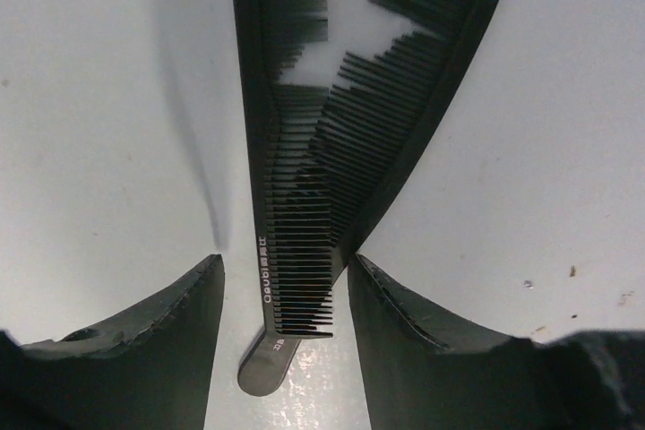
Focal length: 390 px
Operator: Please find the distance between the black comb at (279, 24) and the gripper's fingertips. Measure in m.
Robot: I estimate 0.082 meters.
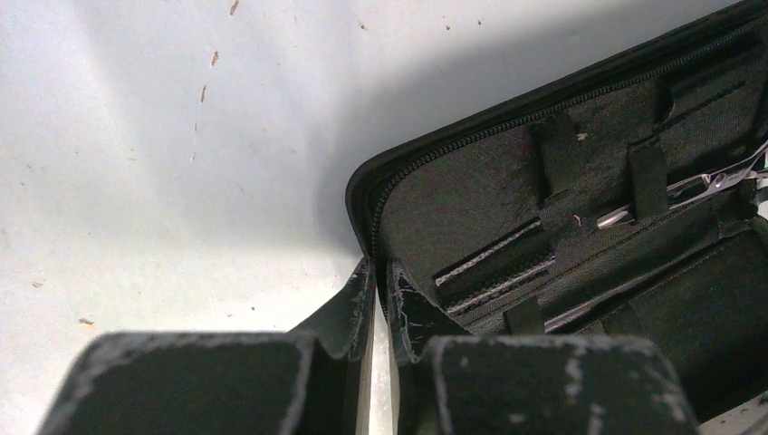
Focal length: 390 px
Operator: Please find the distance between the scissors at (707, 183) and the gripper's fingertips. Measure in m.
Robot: I estimate 0.172 meters.
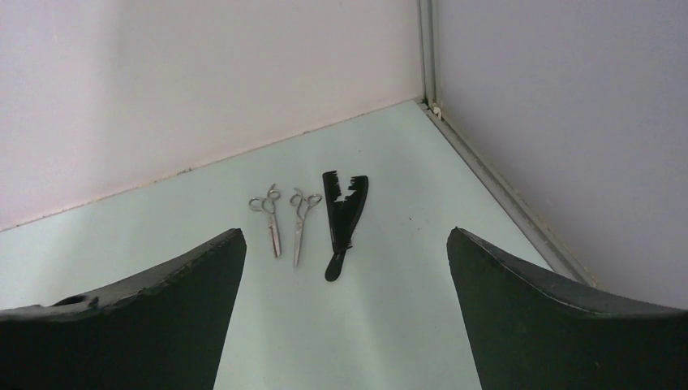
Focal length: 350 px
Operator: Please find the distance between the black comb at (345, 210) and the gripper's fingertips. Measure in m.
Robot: I estimate 0.396 meters.
